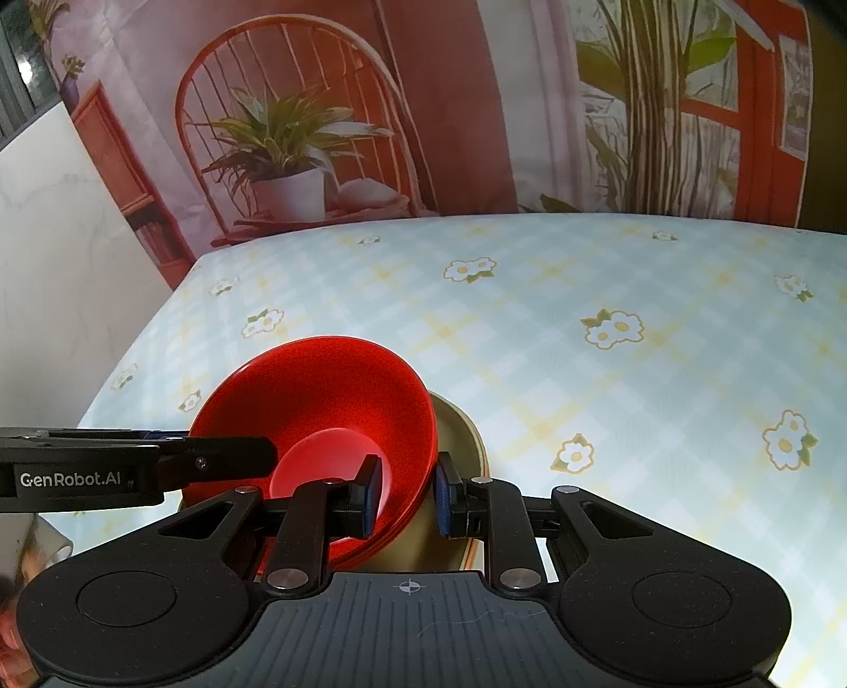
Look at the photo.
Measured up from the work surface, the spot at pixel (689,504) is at 0.0cm.
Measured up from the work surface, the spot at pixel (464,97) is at 12.3cm.
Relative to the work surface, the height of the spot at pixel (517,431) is 0.0cm.
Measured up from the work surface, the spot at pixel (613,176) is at 1.5cm.
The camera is 19.7cm above the work surface.
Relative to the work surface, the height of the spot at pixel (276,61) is 24.2cm.
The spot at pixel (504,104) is 11.0cm above the work surface.
